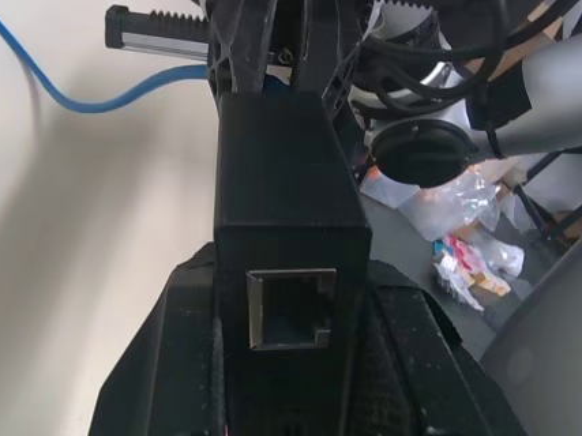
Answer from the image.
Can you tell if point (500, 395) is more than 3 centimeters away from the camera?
yes
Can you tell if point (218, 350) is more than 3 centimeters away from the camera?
yes
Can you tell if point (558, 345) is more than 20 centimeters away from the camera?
yes
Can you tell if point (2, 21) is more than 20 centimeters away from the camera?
yes
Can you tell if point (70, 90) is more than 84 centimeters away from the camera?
no
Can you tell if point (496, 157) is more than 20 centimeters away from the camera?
yes
